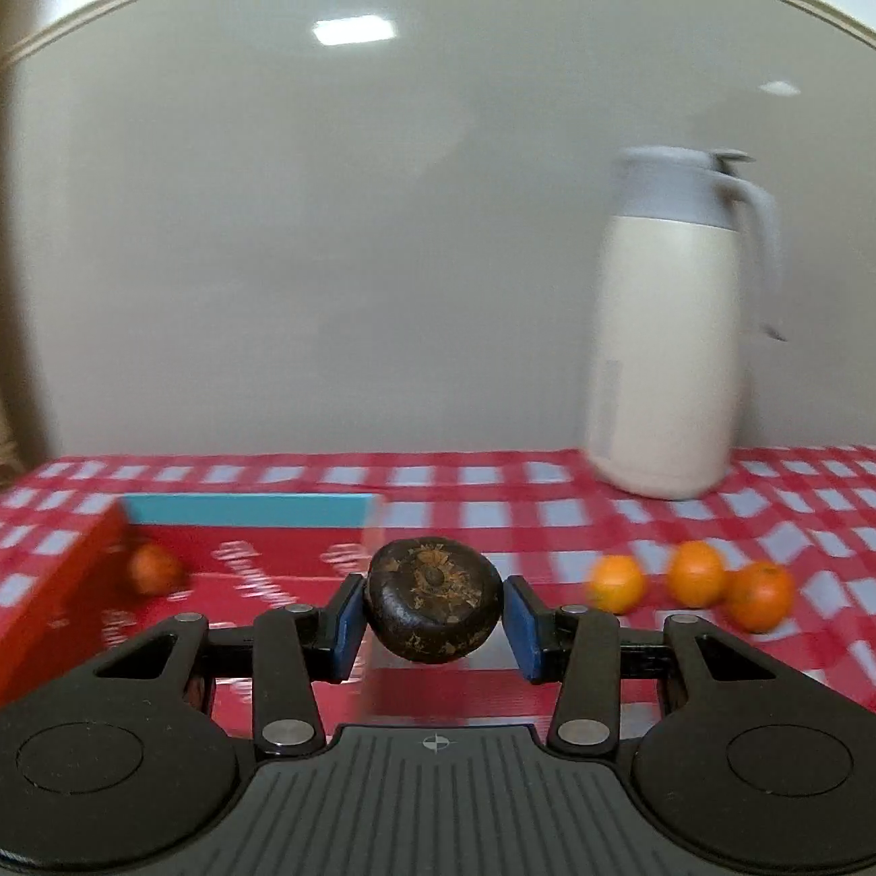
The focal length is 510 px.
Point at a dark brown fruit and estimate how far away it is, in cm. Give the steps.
Position in the image: (432, 596)
Edge pixels: (364, 600), (503, 600)
Size in pixels = 503 − 364 = 139 px
Real size ≈ 3.6 cm
Distance = focal length × real size / size in pixels = 510 × 3.6 / 139 = 13.2 cm
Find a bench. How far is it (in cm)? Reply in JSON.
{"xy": [841, 540], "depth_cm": 29.2}
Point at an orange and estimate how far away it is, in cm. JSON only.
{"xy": [152, 569], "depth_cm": 26.1}
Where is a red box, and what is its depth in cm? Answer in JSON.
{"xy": [70, 613], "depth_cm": 20.5}
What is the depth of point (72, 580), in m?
0.212
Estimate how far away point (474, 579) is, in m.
0.131
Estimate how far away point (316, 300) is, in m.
0.443
